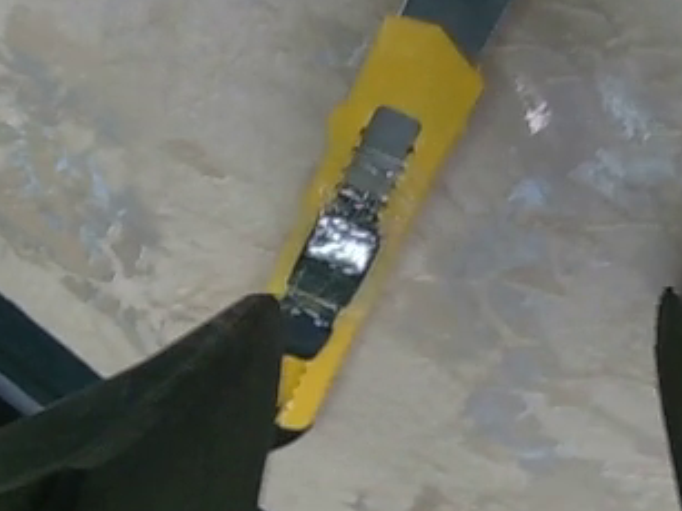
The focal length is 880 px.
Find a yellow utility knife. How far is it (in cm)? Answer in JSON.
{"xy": [400, 121], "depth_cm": 17.1}
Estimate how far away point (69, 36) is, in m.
0.17
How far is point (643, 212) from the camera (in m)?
0.19
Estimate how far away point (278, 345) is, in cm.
14.1
